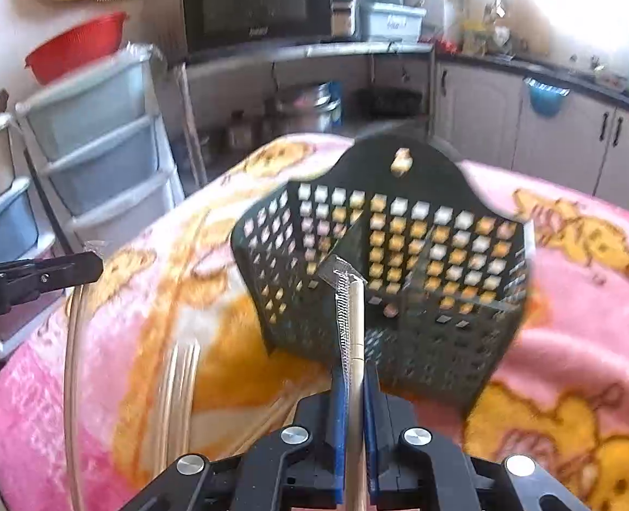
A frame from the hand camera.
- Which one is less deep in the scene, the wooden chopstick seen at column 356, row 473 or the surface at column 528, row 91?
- The wooden chopstick seen at column 356, row 473
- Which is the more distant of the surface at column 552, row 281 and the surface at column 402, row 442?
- The surface at column 552, row 281
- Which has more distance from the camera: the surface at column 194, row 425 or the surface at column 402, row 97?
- The surface at column 402, row 97
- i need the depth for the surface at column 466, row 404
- Roughly 19.7 cm
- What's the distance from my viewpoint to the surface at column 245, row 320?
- Roughly 30.2 cm
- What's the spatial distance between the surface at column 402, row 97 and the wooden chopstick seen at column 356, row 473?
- Roughly 153.7 cm
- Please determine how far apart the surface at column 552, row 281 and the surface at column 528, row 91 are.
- Roughly 122.1 cm
